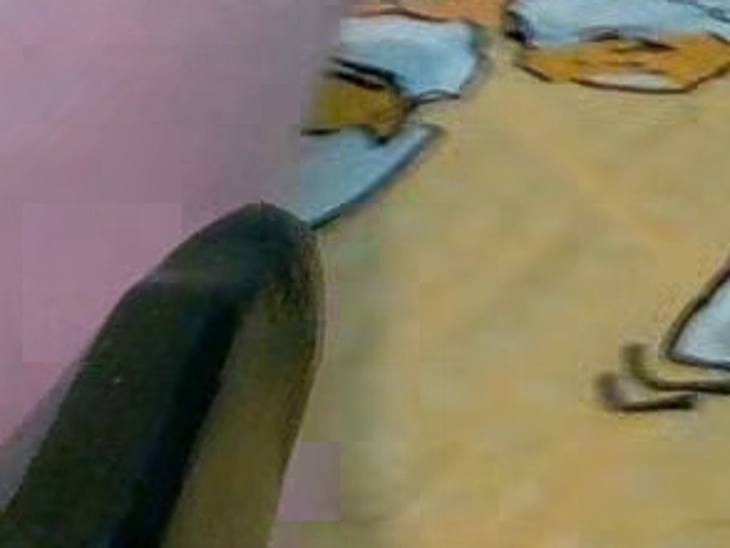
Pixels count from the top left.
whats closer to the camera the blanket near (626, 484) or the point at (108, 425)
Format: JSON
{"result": "point at (108, 425)"}

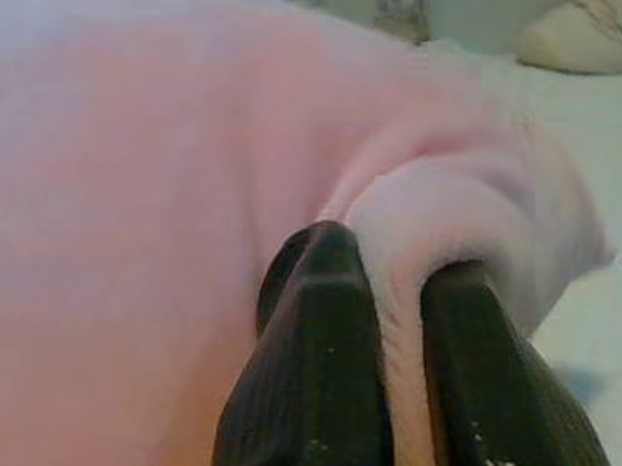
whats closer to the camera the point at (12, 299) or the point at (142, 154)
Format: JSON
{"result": "point at (12, 299)"}

